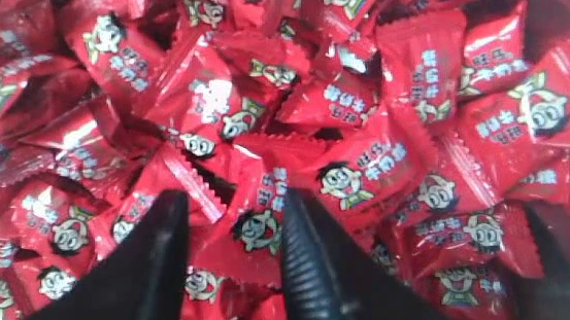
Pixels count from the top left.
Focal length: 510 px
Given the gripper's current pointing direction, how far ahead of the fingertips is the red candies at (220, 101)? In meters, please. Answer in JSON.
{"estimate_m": 0.034}

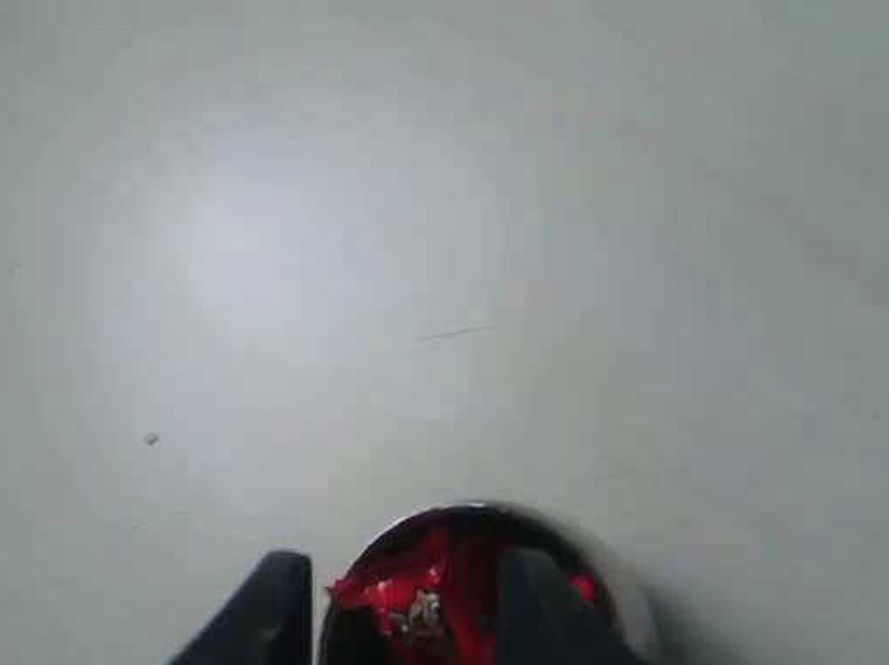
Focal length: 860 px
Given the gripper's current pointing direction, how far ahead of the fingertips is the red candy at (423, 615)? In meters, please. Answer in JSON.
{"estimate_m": 0.057}

